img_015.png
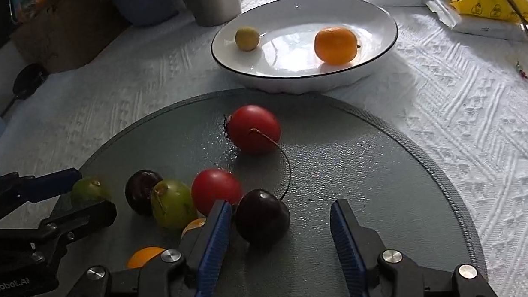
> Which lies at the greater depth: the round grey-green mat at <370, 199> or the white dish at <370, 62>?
white dish
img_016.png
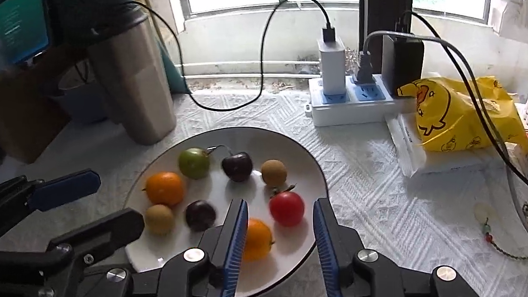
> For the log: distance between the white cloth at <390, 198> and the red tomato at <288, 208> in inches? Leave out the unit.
4
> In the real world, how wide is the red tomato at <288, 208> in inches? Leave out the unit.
1
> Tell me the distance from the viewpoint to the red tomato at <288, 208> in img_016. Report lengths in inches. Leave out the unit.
8
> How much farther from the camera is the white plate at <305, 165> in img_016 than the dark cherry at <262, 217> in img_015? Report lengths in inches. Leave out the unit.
4
